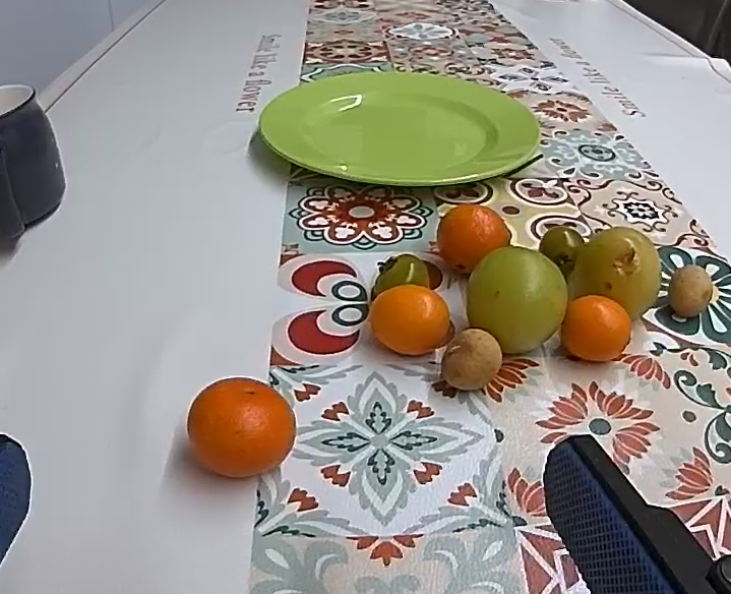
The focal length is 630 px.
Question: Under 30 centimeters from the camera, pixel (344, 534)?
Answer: yes

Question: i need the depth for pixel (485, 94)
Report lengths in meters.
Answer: 0.520 meters

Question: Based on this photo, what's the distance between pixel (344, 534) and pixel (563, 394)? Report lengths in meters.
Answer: 0.122 meters

